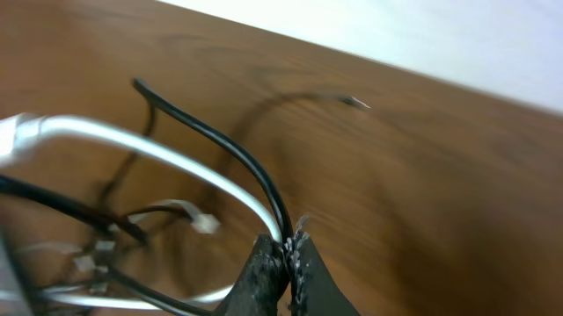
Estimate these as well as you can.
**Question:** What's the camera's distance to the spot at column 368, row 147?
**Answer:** 33.7 cm.

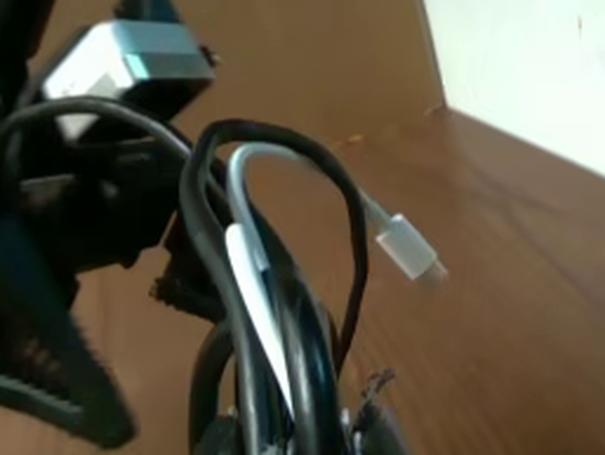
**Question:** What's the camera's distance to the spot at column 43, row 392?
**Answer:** 24.6 cm.

